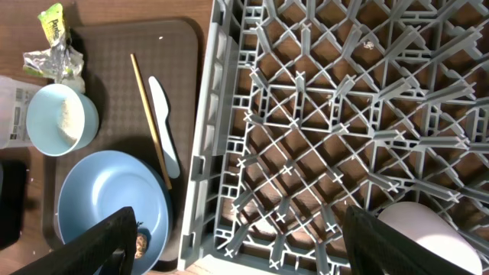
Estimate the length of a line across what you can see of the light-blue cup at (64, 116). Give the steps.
Real size ~ 12.2 cm
Edge pixels: (26, 130), (94, 105)
Apparent size = sqrt((94 - 26)**2 + (130 - 105)**2) = 72 px
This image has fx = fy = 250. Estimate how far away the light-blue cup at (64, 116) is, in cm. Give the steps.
Distance = focal length * real size / apparent size = 250 * 12.2 / 72 = 42.4 cm
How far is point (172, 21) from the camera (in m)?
0.413
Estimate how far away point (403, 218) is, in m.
0.264
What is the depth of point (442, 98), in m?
0.277
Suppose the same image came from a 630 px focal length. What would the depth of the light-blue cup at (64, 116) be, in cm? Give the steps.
Distance = focal length * real size / apparent size = 630 * 12.2 / 72 = 106.8 cm
